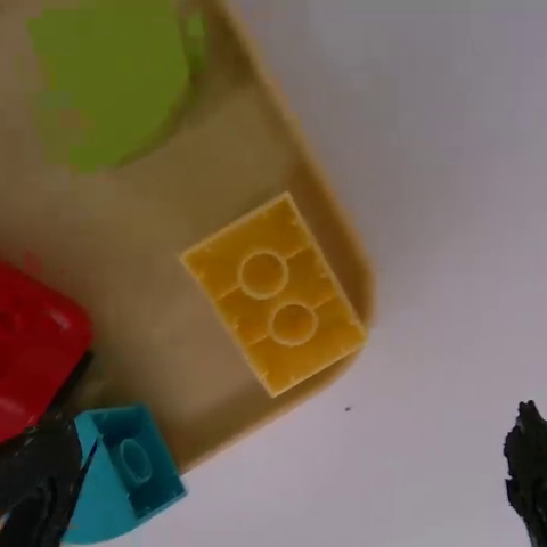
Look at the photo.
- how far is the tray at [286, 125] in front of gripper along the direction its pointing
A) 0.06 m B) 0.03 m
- A) 0.06 m
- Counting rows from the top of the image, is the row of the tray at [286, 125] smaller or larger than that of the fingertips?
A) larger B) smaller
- B) smaller
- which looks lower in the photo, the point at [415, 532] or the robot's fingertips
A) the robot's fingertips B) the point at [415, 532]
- B) the point at [415, 532]
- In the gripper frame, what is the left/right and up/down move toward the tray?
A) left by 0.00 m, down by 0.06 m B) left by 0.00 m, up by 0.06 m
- B) left by 0.00 m, up by 0.06 m
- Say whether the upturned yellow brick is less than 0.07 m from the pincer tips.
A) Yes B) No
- A) Yes
